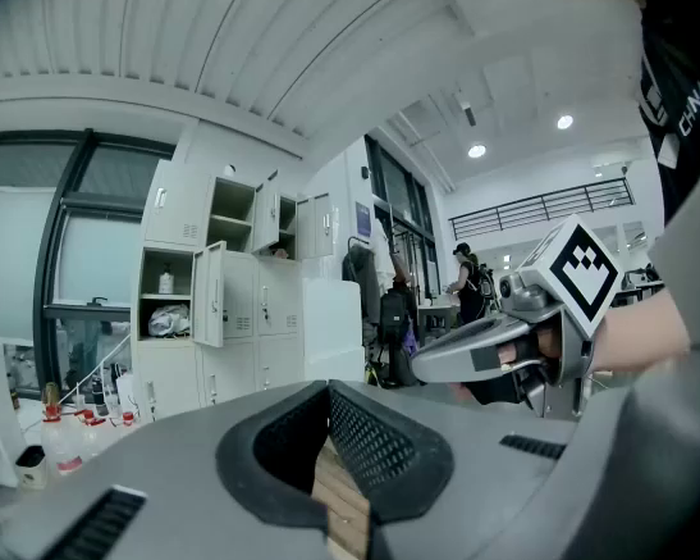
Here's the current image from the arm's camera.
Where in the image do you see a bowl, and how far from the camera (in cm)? no bowl in view
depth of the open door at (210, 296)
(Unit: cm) 67.9 centimetres
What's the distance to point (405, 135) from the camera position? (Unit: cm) 434.1 centimetres
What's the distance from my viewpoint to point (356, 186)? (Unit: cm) 260.4 centimetres
